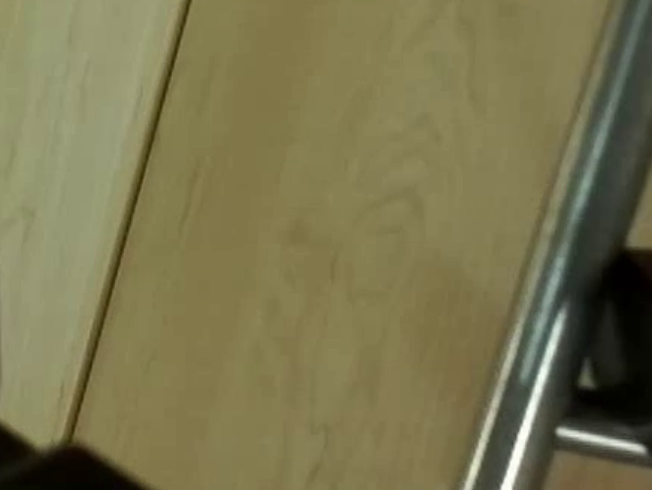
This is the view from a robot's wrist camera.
Q1. Find the depth of the surface at 224,471. I need it in mm. Tell me briefly.
A1. Depth: 467 mm.

Q2. Is the surface at 97,256 more than 200 mm from where the picture was taken? Answer yes or no.
A2. Yes.

Q3. distance between the surface at 97,256 and the surface at 224,471? I need it in mm. Tell me briefly.
A3. Close to 110 mm.

